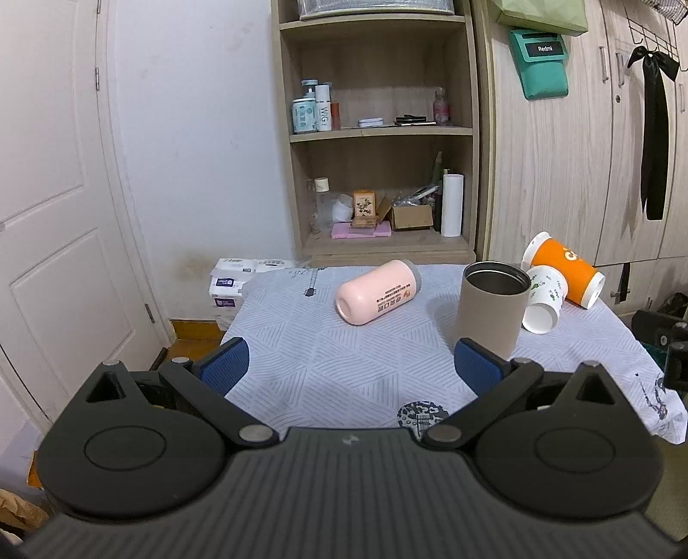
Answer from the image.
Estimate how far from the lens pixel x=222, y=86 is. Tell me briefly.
99.1cm or so.
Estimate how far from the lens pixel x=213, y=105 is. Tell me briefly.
102.2cm or so.
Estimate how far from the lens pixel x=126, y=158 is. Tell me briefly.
109.5cm or so.
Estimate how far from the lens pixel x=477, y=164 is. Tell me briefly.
74.3cm or so.
